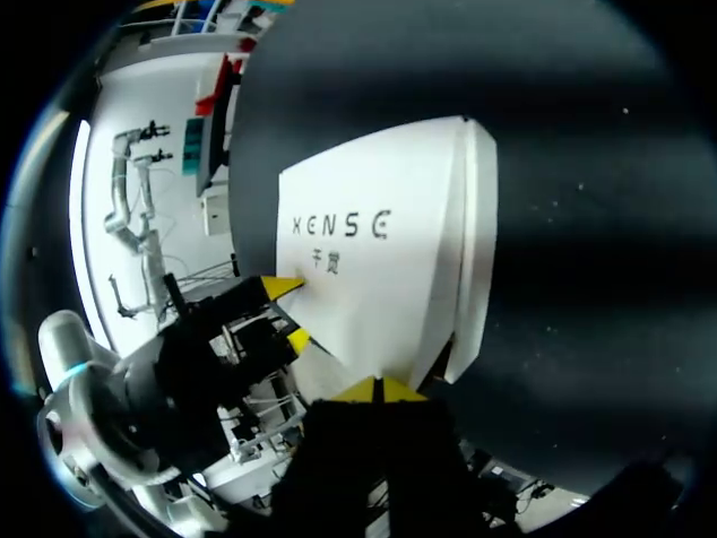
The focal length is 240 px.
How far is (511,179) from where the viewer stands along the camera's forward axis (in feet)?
0.356

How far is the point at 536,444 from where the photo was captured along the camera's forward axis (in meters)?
0.106

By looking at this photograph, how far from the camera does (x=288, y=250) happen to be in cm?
21.8

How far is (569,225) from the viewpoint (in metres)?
0.088

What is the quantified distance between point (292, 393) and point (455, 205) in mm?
3635

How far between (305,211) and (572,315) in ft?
0.673

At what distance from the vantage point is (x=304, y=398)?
9.500 ft

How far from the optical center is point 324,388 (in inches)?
89.36

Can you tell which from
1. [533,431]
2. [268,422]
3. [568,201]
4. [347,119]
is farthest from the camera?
[268,422]

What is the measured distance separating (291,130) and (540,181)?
299mm

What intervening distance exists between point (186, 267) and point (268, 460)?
374.7 centimetres

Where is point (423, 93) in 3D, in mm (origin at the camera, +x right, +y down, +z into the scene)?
(44, -131, 134)

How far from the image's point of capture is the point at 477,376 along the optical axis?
14.6cm

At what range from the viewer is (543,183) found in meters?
0.095

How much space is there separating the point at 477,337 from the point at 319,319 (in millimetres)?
112

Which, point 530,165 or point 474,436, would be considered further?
point 474,436

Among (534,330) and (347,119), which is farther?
(347,119)

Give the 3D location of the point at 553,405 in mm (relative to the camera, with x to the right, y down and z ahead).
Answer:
(132, 90, 99)

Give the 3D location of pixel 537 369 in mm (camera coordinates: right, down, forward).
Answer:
(115, 63, 110)

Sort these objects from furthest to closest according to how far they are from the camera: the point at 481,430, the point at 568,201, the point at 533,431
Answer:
the point at 481,430 → the point at 533,431 → the point at 568,201

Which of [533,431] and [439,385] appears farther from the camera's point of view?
[439,385]

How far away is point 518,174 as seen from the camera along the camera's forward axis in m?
0.105

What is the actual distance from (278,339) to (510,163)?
0.682ft
